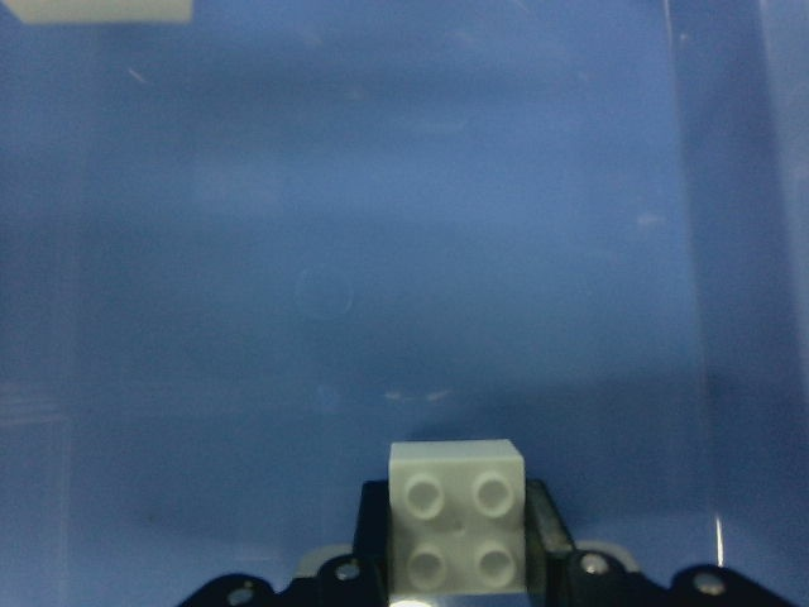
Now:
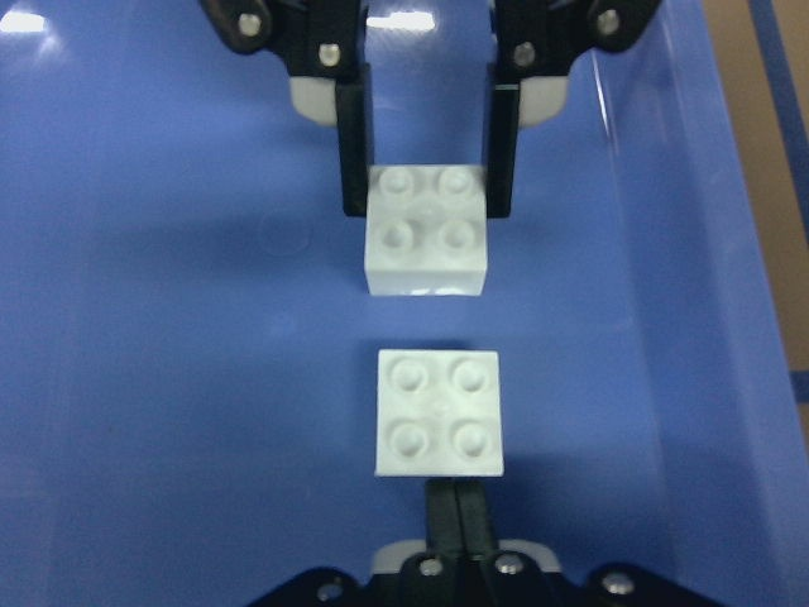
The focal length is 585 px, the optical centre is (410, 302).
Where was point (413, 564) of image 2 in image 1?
on the gripper
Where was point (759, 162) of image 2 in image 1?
out of view
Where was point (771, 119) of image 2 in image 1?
out of view
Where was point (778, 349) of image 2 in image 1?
out of view
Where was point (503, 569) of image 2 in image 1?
on the gripper
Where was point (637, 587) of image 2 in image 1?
on the gripper
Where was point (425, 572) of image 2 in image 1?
on the gripper
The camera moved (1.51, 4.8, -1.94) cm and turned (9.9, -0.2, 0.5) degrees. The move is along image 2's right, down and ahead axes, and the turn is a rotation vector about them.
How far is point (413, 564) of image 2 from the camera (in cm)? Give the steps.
Match in image 1: it moves with the camera, so can't triangulate
Depth ≈ 11.4 cm
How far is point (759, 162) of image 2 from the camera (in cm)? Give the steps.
Match in image 1: out of view, so can't triangulate
Depth ≈ 20.5 cm
